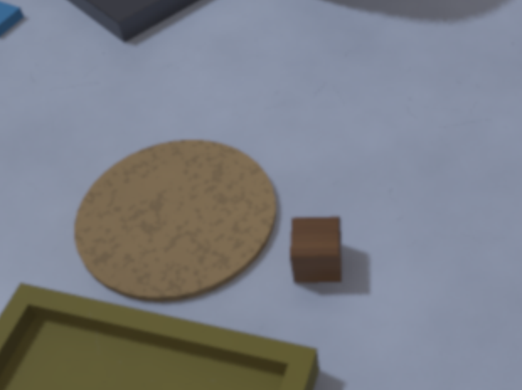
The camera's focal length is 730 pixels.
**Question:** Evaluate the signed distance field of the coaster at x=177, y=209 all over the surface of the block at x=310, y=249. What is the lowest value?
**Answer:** 12 mm

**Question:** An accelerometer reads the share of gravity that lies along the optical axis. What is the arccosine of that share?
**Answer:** 41 degrees

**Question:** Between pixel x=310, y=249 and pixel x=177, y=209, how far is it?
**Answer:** 69 mm

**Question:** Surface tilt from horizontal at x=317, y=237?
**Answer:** 0 degrees

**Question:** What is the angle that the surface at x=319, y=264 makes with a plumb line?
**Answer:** 1 degree

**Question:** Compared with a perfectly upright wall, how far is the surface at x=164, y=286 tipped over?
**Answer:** 89 degrees

